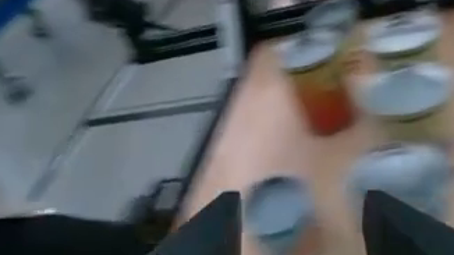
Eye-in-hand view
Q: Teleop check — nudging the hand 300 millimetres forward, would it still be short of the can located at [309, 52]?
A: yes
